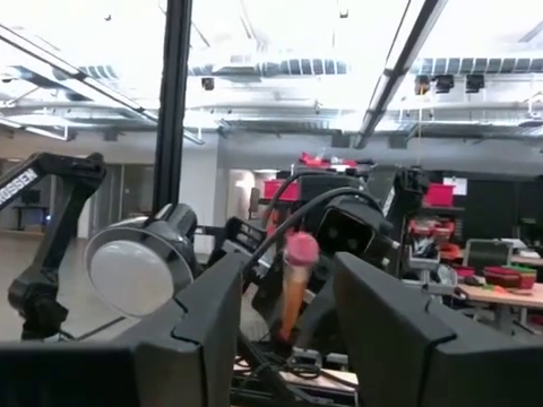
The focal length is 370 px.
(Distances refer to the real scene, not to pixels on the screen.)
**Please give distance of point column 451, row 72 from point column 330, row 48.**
~1.27 meters

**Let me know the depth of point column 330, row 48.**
Approximately 3.74 meters.

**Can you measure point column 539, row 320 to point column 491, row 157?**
1.90 meters or so.

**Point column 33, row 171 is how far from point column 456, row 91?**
The distance is about 4.63 meters.

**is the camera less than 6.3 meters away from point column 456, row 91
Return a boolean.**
true

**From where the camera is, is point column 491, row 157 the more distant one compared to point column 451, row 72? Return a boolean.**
true

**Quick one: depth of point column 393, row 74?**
The camera is 3.09 meters from point column 393, row 74.

